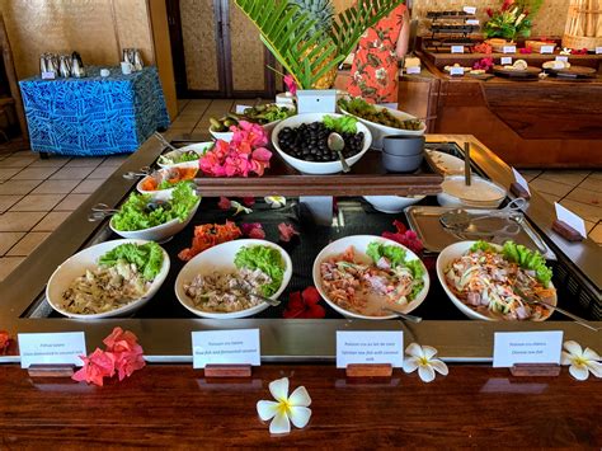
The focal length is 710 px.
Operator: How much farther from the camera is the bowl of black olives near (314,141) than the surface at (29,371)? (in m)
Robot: Approximately 0.23 meters.
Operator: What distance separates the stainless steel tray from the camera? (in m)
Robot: Approximately 1.88 meters.
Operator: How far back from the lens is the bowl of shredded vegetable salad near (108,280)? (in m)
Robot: Approximately 1.70 meters.
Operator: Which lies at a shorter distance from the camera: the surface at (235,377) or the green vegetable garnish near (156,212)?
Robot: The surface at (235,377).
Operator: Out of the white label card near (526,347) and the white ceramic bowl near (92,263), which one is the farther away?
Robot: The white ceramic bowl.
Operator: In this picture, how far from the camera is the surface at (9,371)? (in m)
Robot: Approximately 1.47 meters.
